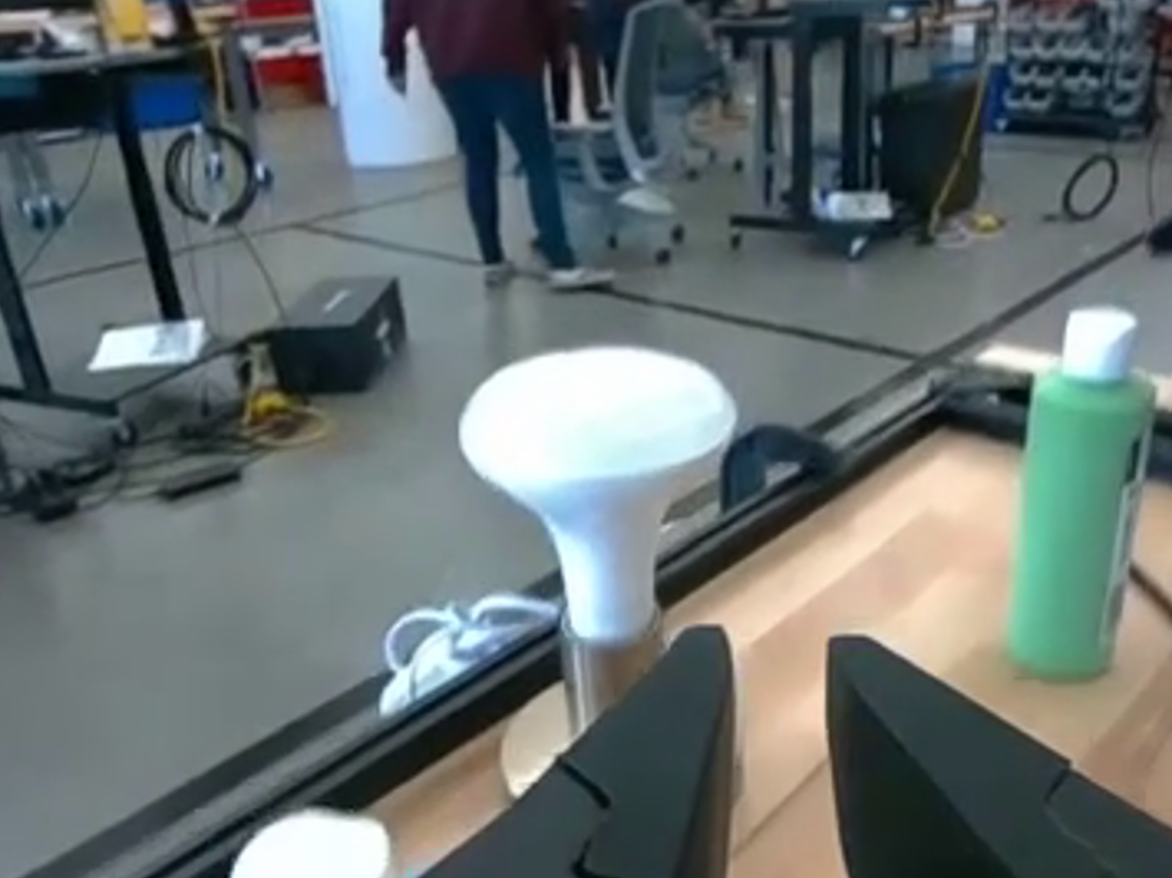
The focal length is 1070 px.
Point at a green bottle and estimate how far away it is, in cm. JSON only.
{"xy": [1091, 401], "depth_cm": 42.8}
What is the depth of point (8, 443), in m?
2.789
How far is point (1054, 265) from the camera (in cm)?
396.8
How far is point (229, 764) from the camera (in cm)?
174.4
